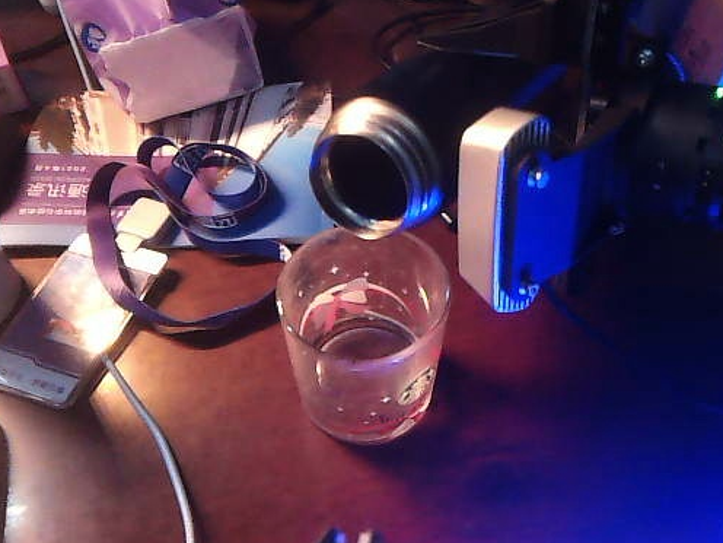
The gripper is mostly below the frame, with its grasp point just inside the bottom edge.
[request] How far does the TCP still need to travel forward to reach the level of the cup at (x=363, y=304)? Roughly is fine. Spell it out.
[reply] twenty-four centimetres
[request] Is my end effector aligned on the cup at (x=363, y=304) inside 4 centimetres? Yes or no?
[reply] no
